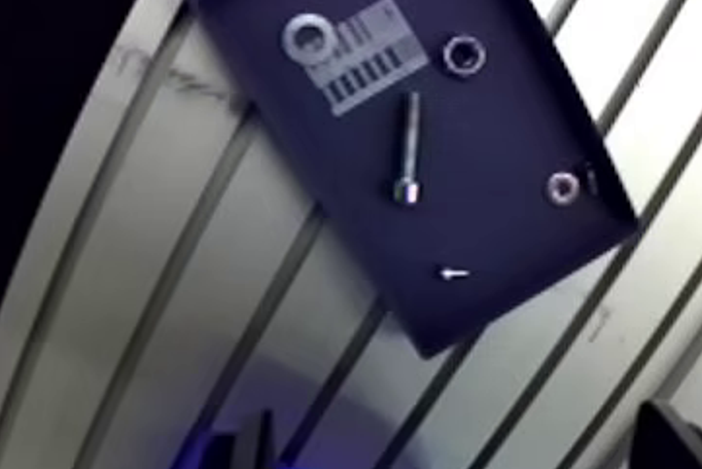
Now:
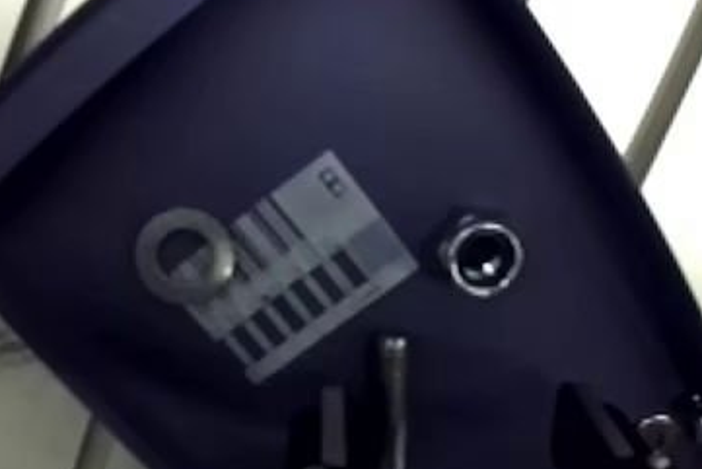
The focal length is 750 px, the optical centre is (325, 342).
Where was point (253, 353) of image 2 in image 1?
[337, 98]
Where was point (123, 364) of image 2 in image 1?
[264, 97]
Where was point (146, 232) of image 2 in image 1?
[291, 23]
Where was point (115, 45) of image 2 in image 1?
out of view
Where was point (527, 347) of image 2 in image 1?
[487, 114]
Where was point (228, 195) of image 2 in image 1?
[336, 11]
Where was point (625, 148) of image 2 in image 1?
[545, 15]
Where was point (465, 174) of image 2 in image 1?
[457, 15]
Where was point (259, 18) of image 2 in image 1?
out of view
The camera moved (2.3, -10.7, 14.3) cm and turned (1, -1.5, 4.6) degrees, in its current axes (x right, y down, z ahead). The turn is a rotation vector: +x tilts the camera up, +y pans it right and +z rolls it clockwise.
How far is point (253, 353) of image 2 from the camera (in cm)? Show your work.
Match in image 1: (337, 98)
Lens distortion: too large to triangulate
Depth by eye ≈ 18.4 cm
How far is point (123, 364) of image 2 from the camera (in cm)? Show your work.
Match in image 1: (264, 97)
Lens distortion: too large to triangulate
Depth by eye ≈ 18.2 cm
